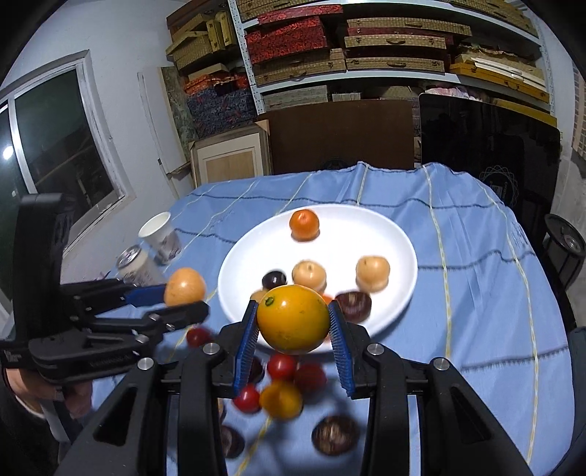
From this vantage point, how far off is pixel (318, 385) in centimeters?
17.7 cm.
Could you estimate how far pixel (416, 90) is from the camera in centimeters?
87.7 cm.
Estimate the real-world distance between pixel (162, 165) and pixel (318, 385). (Unit: centimeters)
162.1 cm.
distance from camera to pixel (344, 113) in centimeters?
103.2 cm.
